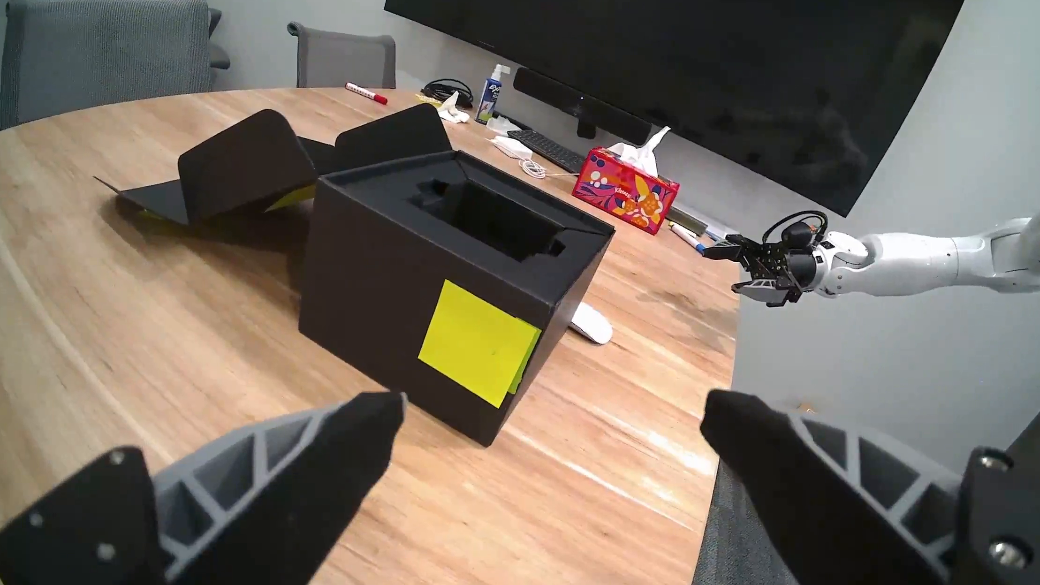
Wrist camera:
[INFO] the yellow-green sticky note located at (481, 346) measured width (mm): 80
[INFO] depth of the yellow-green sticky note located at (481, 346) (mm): 337
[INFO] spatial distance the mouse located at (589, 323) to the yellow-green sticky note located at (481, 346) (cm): 27.2
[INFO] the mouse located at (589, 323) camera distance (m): 0.591
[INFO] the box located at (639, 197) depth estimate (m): 1.070
